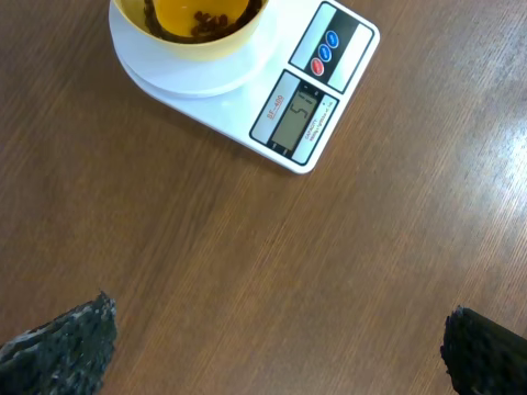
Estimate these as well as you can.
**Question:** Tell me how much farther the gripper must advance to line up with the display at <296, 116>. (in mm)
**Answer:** roughly 236 mm

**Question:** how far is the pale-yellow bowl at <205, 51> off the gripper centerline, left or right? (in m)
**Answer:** left by 0.057 m

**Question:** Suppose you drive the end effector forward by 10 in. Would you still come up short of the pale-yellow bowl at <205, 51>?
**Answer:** no

